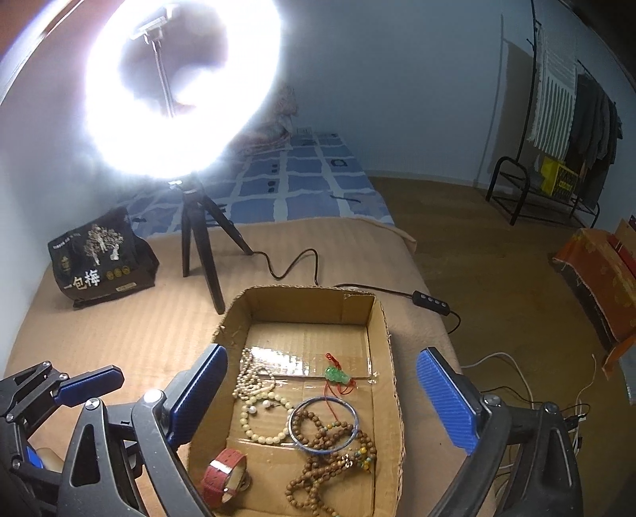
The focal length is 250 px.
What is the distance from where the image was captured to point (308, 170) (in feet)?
2.551

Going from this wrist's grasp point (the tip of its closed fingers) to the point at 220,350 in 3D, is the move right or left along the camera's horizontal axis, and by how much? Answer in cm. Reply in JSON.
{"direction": "left", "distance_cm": 4.7}

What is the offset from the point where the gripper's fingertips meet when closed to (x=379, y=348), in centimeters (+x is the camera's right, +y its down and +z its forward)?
(6.4, 4.3, 12.8)

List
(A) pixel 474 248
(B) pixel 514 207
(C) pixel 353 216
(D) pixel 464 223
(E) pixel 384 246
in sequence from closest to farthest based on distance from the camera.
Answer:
(E) pixel 384 246 < (C) pixel 353 216 < (A) pixel 474 248 < (D) pixel 464 223 < (B) pixel 514 207

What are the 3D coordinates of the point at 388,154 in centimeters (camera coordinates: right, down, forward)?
(46.2, -82.5, 146.3)

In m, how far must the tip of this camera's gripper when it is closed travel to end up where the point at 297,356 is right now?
0.167

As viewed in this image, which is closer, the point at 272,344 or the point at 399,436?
the point at 399,436

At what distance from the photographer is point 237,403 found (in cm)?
24.0

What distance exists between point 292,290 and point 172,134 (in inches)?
9.35

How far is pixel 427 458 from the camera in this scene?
19.4cm

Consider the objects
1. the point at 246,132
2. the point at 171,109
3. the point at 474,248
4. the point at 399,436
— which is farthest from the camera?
the point at 474,248

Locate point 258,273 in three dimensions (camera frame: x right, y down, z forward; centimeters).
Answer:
(-10.1, -0.5, 40.0)

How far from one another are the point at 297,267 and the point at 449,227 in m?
1.041

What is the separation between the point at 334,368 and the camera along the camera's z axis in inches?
10.36

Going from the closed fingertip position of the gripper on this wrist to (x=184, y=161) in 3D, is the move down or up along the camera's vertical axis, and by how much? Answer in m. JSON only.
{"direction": "up", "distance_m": 0.174}

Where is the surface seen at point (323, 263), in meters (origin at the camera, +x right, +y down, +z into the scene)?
(0.006, -0.022, 0.415)

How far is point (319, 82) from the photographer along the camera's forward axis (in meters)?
1.104

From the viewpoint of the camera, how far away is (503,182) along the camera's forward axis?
59.90 inches

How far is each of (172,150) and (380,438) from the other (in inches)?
15.08

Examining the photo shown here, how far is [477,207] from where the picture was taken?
4.347ft

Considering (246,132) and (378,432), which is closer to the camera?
(378,432)

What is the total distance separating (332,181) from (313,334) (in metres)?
0.544

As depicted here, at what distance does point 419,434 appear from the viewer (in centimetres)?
21.7

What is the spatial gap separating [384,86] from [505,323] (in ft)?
4.690

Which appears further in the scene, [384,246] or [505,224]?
[505,224]

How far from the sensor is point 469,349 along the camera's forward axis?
63.5 centimetres
